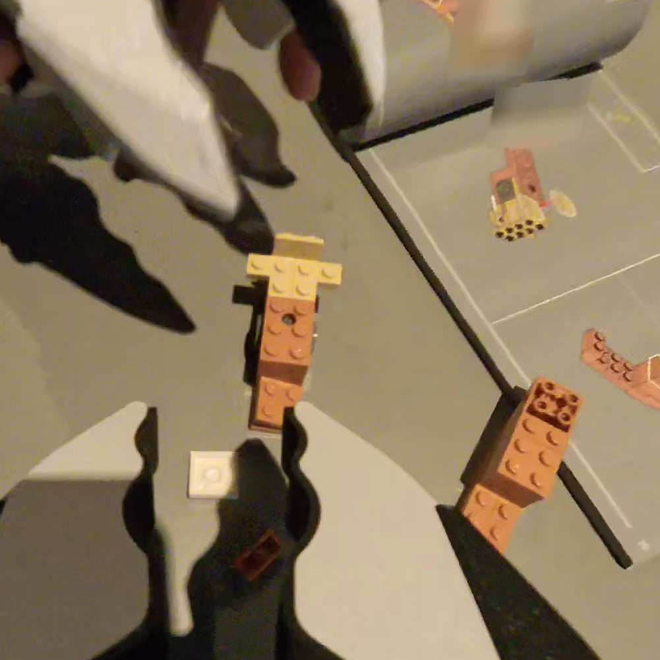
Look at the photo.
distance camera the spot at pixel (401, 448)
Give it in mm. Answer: 190
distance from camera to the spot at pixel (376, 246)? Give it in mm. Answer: 233
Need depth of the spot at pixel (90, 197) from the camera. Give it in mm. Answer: 218
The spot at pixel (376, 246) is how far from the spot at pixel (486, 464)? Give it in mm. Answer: 96
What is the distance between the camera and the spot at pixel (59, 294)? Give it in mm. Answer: 193
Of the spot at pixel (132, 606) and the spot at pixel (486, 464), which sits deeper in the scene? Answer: spot at pixel (486, 464)
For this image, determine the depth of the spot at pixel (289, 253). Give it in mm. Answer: 191
